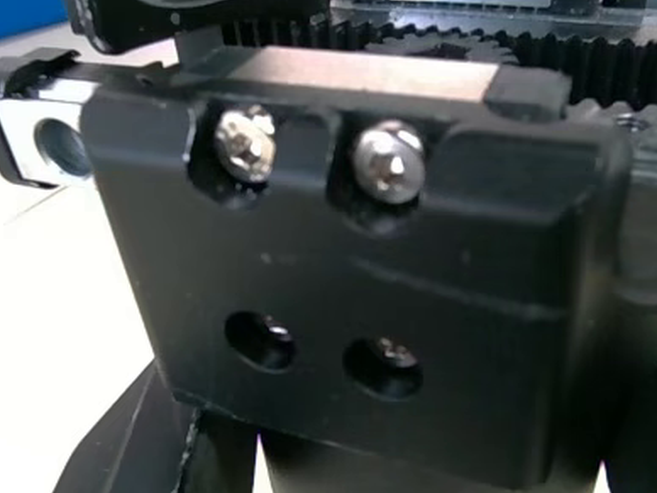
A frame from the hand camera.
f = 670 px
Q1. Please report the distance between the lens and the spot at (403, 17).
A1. Maybe 7.0 centimeters.

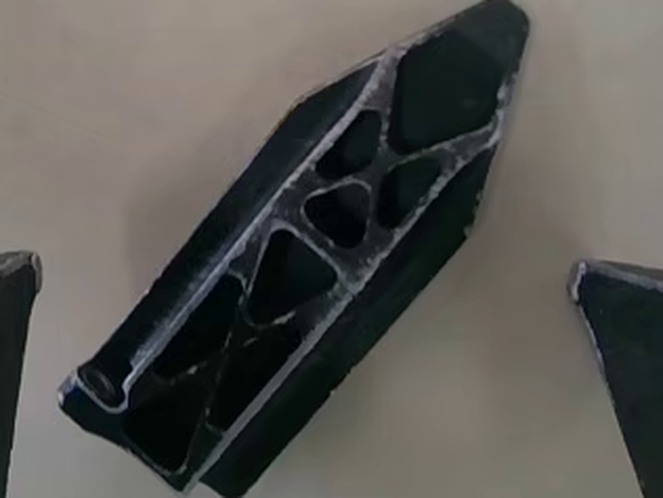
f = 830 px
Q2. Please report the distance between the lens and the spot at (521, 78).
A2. Maybe 10.4 centimeters.

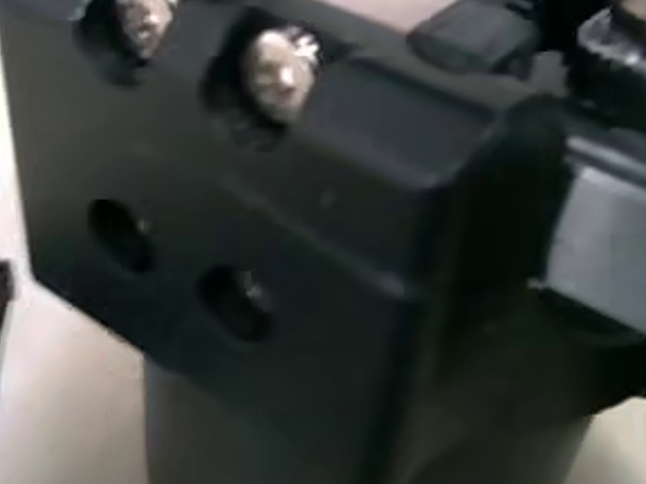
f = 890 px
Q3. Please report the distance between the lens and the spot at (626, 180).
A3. Maybe 5.1 centimeters.

